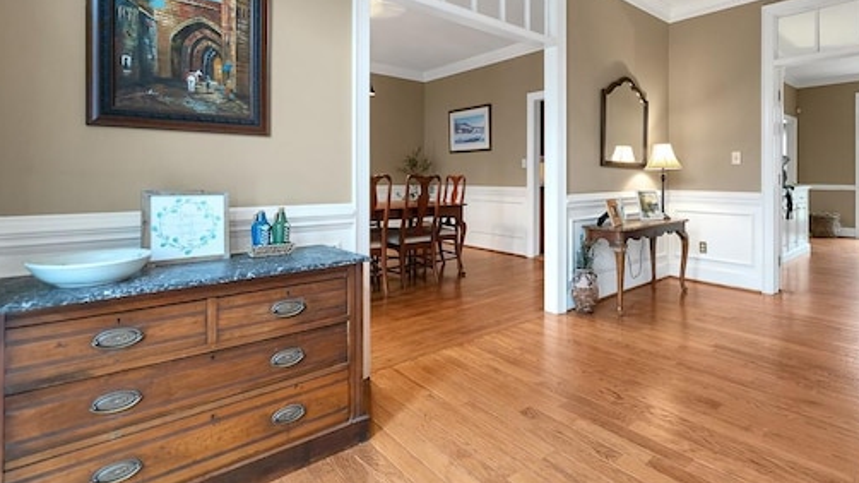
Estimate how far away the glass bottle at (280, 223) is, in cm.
196.0
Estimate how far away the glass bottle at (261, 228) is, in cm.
191.2
